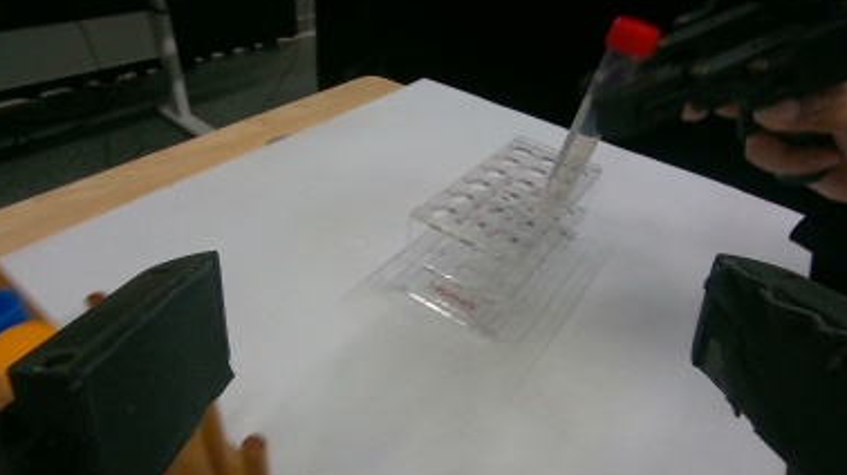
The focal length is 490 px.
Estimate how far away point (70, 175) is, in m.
1.488
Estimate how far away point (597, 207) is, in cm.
48.1
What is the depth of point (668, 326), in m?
0.361
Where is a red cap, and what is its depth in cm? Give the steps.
Pixel: (633, 34)
Opposite edges: (612, 29), (656, 46)
Apparent span = sqrt((656 - 612)^2 + (46 - 29)^2) = 47 px
Actual span: about 2.1 cm
Distance = focal length * actual span / apparent span = 490 * 2.1 / 47 = 21.9 cm
